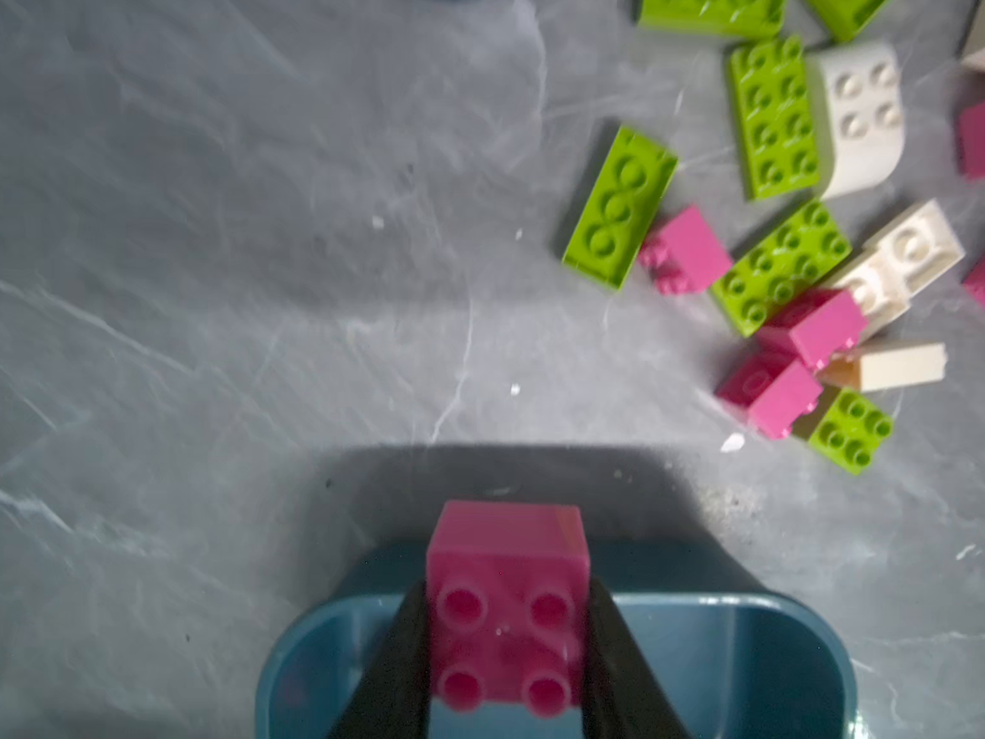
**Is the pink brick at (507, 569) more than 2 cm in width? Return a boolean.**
true

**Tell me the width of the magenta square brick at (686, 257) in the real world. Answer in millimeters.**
32 mm

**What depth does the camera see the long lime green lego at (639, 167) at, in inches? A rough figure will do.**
8 in

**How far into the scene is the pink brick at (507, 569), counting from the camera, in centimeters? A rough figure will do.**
8 cm

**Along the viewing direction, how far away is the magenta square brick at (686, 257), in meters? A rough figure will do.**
0.19 m

